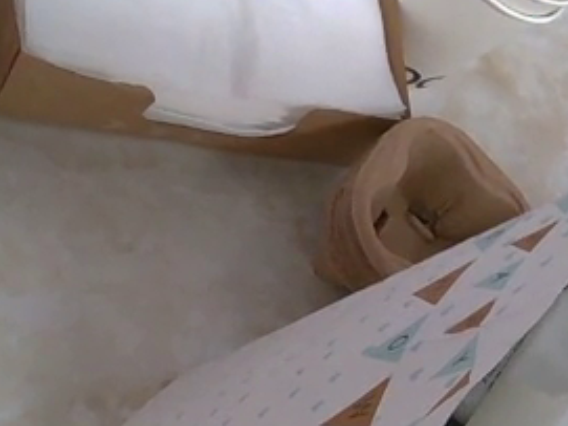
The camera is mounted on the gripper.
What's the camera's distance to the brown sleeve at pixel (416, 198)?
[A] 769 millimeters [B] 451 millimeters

[B] 451 millimeters

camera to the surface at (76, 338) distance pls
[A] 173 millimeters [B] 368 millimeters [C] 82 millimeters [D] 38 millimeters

[B] 368 millimeters

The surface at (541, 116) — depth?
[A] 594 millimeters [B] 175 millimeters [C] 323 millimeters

[A] 594 millimeters

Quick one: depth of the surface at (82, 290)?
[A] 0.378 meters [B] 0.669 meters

[A] 0.378 meters

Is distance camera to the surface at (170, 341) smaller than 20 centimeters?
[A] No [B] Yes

[A] No

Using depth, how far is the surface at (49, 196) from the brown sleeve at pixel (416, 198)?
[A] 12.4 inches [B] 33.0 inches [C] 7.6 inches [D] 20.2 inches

[C] 7.6 inches

